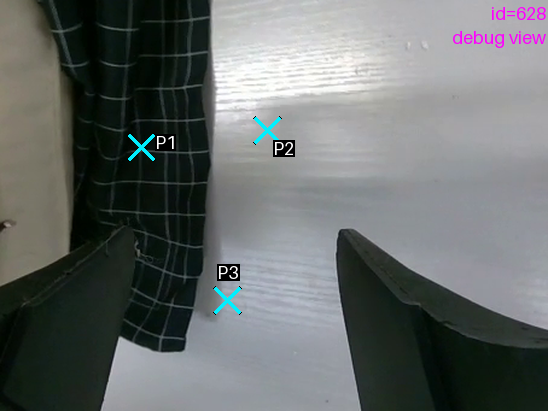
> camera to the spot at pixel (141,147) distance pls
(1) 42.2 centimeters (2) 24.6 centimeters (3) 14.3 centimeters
(2) 24.6 centimeters
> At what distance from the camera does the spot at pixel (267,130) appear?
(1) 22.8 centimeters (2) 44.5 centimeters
(1) 22.8 centimeters
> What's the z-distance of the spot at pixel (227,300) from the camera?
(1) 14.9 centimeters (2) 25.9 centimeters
(2) 25.9 centimeters
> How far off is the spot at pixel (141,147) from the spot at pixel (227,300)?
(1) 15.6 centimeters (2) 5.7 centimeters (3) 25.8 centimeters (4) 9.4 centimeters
(4) 9.4 centimeters
